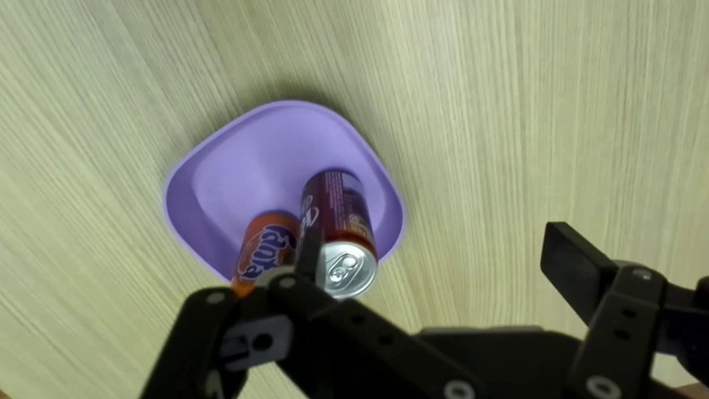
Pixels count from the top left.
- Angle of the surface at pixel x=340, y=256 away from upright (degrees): 89°
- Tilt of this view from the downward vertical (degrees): 32°
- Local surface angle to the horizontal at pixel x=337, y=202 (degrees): 89°
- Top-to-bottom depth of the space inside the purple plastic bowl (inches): 1.1 inches
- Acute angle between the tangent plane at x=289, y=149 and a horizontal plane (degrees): 2°
